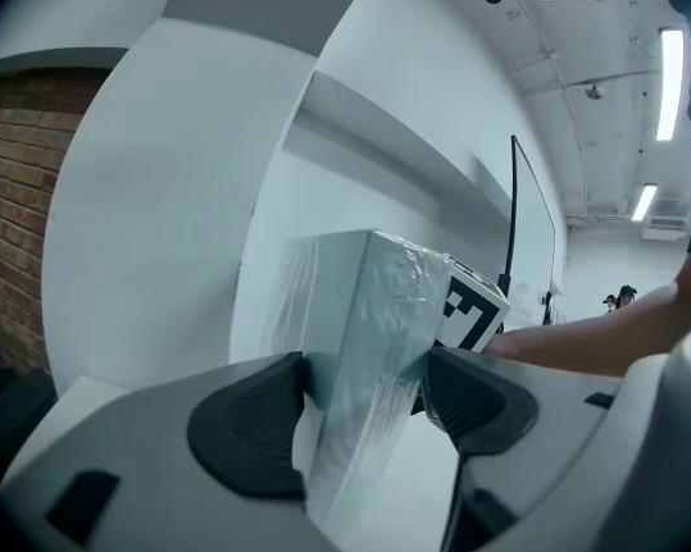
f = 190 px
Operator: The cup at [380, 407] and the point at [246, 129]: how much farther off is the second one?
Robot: This photo doesn't show any cup.
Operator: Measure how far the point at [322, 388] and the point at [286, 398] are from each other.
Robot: 1.5 cm.
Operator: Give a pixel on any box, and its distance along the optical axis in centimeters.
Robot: [380, 320], 6.9 cm
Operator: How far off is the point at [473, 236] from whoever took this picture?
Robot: 86.7 cm.
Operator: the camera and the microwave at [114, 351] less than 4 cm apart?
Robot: I don't see the microwave anywhere in the frame.
